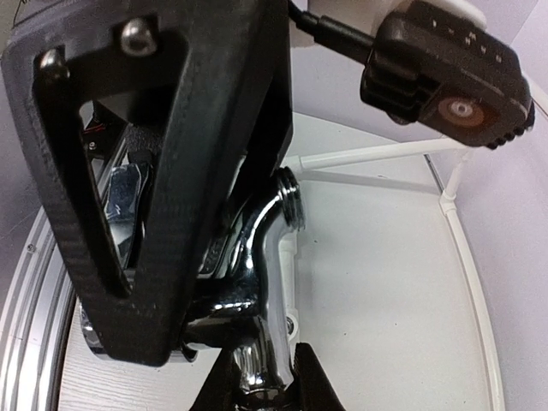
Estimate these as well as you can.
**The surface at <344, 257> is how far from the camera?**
18.1 in

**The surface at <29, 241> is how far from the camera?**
12.6 in

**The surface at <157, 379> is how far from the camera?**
11.2 in

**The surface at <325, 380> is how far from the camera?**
2.7 in

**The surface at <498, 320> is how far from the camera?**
17.7 in

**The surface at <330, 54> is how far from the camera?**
22.6 in

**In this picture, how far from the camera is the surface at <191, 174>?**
1.8 in

